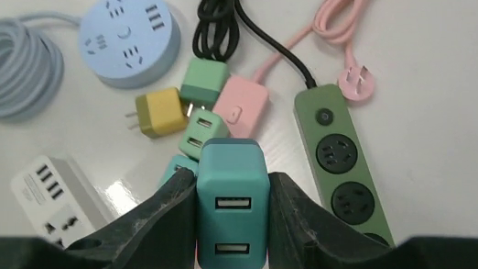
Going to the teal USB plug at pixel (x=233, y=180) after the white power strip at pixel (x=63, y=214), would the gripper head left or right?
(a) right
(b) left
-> a
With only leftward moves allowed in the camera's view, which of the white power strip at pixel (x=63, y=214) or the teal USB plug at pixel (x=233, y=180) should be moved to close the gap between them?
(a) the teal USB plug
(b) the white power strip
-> a
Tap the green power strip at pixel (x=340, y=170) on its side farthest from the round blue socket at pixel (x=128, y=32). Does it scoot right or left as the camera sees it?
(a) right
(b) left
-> b
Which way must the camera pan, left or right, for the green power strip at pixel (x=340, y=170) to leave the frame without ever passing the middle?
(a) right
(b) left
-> b
